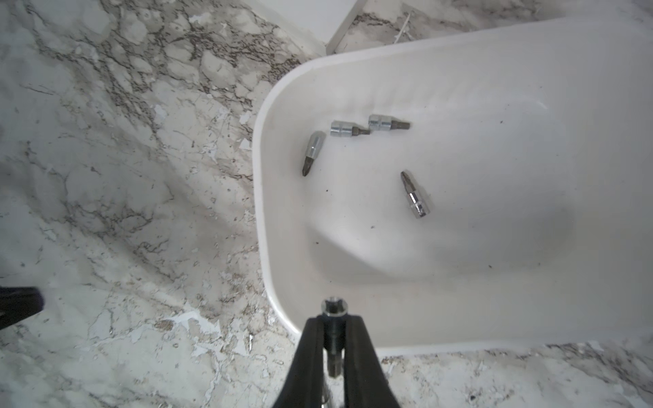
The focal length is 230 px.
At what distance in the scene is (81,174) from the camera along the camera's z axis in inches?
8.44

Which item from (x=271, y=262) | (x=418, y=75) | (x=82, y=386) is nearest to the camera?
(x=271, y=262)

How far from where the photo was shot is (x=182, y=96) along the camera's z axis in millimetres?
211

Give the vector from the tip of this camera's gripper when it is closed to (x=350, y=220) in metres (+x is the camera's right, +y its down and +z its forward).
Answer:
(0.018, -0.037, 0.099)

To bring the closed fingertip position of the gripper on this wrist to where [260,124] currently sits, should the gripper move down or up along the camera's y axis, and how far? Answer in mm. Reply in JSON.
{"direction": "up", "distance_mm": 94}

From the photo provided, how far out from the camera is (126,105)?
0.21 m

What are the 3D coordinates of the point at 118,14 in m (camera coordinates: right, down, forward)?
(-0.200, -0.167, 0.218)

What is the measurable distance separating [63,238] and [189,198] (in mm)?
128

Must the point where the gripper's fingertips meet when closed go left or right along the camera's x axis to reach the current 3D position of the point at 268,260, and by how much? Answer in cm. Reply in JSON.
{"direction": "left", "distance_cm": 3.5}

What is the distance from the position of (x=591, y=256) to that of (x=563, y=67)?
0.452ft

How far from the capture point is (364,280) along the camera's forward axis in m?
0.19

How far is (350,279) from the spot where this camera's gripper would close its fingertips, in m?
0.10

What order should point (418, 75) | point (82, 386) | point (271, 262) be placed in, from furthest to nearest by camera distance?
point (82, 386) → point (418, 75) → point (271, 262)

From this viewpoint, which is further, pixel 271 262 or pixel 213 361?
pixel 213 361

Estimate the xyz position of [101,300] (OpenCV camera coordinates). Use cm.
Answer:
(-20.7, 8.4, 20.9)

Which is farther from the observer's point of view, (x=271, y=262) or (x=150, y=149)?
(x=150, y=149)

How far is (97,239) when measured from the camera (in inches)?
8.32

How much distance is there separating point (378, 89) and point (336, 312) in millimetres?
144

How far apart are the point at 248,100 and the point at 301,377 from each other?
8.02 inches

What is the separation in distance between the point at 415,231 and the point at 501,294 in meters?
0.08

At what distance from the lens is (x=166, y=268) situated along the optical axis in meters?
0.21

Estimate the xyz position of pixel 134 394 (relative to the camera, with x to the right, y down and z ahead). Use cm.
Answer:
(-17.3, 16.0, 20.4)

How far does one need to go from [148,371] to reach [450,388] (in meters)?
0.26

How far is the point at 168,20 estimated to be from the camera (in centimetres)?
21.4

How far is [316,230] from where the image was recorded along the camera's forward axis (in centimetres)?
19.6

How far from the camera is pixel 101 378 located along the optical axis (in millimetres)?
207
